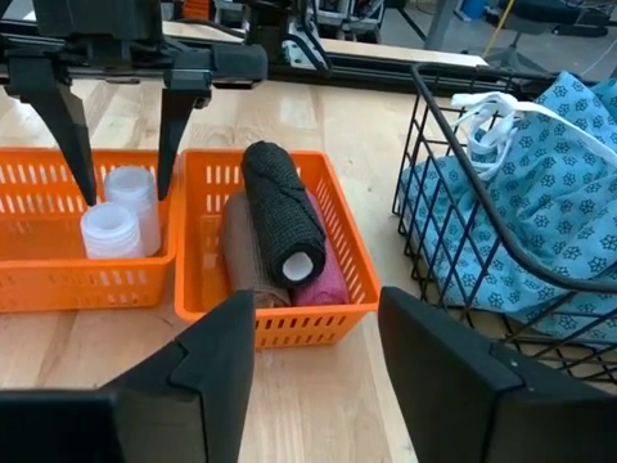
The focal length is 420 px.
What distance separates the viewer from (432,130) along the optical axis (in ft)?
1.71

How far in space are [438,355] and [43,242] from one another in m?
0.30

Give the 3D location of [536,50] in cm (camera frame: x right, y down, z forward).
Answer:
(172.9, -137.6, 328.0)

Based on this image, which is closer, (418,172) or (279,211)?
(279,211)

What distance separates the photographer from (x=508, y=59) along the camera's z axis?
3.04 meters

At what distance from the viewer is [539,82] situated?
575 millimetres

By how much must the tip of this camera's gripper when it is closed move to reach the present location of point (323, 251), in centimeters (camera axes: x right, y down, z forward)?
(0.6, -0.8, 11.9)

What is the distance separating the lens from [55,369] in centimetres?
22.4

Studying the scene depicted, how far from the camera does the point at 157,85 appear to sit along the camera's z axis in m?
0.49

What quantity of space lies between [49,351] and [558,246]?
0.34 metres

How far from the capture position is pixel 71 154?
24.1 centimetres

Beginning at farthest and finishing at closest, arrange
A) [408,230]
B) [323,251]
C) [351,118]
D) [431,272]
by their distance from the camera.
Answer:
[351,118]
[408,230]
[431,272]
[323,251]

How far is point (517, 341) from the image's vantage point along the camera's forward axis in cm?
29.2

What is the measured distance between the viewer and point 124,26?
194mm

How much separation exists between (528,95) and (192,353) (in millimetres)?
630

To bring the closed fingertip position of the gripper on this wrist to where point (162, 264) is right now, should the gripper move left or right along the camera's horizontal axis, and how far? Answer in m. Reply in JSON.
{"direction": "left", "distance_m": 0.083}

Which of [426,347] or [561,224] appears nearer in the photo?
[426,347]

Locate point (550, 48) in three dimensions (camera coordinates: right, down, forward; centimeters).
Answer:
(187.6, -142.6, 335.9)

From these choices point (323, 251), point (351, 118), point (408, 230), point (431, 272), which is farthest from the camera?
point (351, 118)

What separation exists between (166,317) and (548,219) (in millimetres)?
274

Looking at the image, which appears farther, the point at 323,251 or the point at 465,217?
the point at 465,217

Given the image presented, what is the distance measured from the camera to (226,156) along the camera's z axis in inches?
12.26

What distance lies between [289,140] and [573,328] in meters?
0.30

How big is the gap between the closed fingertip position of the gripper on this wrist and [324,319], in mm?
124

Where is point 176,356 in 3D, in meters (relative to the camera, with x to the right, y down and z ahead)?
(-0.022, 0.021, 0.066)

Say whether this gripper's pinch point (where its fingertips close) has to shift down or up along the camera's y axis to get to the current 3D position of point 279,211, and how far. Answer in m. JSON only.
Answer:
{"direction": "up", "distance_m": 0.031}

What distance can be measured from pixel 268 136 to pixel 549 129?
0.26 metres
